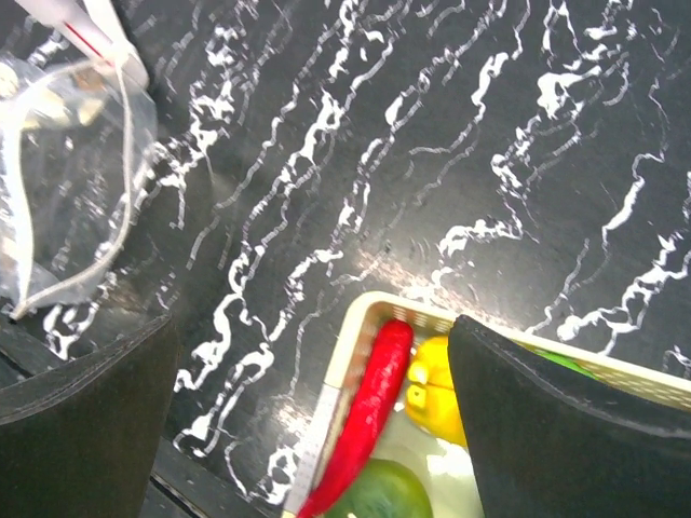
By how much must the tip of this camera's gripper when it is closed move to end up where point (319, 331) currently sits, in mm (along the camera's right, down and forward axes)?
(-12, 39, 232)

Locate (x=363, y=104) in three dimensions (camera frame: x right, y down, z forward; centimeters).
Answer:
(1.5, -13.7, 41.6)

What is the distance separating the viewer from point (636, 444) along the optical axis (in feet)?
0.21

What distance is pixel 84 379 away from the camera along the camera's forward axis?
88 mm

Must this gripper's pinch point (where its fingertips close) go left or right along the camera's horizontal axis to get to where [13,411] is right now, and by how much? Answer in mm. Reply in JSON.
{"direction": "left", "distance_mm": 42}

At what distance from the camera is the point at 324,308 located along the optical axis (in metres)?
0.38

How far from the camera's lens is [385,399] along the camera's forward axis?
0.33 meters

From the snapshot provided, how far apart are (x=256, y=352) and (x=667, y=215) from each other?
335 millimetres

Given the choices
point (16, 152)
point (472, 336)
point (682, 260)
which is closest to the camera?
point (472, 336)

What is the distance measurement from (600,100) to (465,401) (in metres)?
0.35

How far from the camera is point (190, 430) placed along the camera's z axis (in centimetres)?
37.8

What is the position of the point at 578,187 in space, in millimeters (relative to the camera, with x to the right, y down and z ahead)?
(182, -56, 376)

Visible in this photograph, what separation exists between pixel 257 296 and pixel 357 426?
142mm

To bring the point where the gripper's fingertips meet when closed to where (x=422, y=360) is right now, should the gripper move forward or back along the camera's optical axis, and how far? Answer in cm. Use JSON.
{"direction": "forward", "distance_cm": 16.1}

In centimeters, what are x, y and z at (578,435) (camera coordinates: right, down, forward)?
(3.7, 2.8, 7.7)

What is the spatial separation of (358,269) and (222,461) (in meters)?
0.19

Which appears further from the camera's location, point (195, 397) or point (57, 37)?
point (57, 37)

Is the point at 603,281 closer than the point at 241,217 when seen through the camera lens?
Yes

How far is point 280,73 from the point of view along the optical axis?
1.424 feet

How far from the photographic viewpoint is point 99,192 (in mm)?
435

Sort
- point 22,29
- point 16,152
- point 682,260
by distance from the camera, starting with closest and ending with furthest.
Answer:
point 16,152 < point 682,260 < point 22,29

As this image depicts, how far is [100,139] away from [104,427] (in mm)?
431

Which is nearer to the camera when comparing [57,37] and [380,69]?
[380,69]

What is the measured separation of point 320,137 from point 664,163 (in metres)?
0.27

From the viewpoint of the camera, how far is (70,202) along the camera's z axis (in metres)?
0.44

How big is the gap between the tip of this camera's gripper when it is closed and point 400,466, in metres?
0.21

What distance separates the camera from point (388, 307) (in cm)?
30.9
